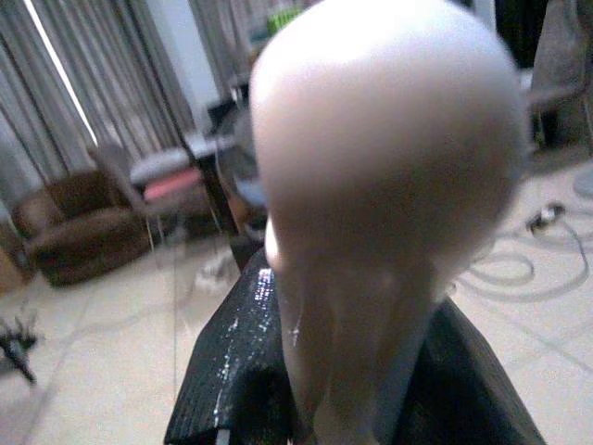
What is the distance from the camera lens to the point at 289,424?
6.1cm

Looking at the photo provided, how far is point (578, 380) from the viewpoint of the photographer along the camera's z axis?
2.797 ft

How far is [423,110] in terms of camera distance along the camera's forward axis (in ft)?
0.15

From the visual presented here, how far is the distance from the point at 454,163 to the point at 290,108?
0.02 meters

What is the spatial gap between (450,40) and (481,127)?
0.01 m

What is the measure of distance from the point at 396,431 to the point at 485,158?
0.152ft

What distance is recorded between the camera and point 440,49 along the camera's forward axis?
0.05 meters

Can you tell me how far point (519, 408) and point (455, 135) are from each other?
4.6 centimetres

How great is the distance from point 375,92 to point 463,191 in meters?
0.02

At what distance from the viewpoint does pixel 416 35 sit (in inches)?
1.94

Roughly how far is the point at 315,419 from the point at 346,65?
5.5 cm

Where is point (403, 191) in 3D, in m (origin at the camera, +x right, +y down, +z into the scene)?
(0.014, -0.004, 0.049)

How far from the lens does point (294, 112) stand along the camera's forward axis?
0.167ft

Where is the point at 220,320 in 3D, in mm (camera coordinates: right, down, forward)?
(-13, 17, 65)

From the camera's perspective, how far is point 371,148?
4.8 cm

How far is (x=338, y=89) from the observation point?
1.90 inches

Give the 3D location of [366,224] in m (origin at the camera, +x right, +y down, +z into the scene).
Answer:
(0.009, 0.000, 0.051)

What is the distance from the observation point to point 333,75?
49mm
